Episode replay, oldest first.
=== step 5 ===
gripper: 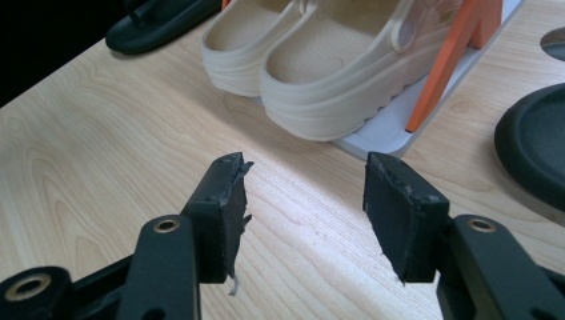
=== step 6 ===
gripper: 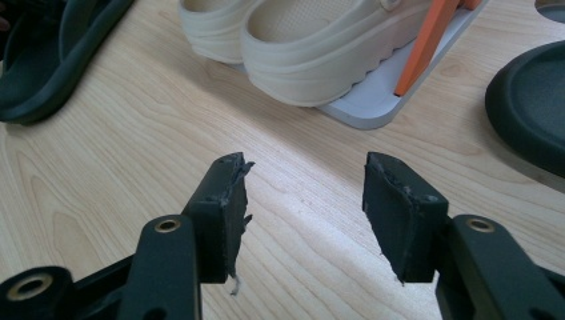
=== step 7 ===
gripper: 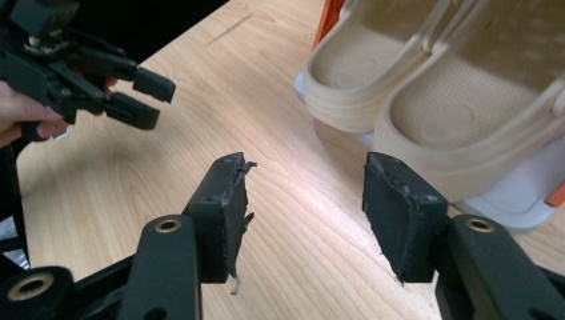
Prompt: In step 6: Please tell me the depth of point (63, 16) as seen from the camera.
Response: 33.7 centimetres

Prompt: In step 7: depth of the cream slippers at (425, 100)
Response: 21.2 centimetres

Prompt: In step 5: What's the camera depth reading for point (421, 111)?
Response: 20.2 centimetres

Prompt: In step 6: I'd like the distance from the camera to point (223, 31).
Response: 22.7 centimetres

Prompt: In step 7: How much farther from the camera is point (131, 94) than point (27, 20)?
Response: 19.4 centimetres

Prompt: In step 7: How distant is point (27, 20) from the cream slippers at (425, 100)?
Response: 30.5 centimetres

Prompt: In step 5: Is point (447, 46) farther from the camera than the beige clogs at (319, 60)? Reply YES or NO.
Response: NO

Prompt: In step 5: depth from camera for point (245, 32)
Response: 28.3 centimetres

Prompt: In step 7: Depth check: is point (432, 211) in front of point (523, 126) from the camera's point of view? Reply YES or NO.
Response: YES

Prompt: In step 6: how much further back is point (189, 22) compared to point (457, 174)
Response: 5.5 centimetres

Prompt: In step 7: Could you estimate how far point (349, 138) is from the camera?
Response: 27.0 centimetres

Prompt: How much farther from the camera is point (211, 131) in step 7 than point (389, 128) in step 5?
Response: 10.6 centimetres

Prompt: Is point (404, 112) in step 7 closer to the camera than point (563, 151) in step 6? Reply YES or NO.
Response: NO

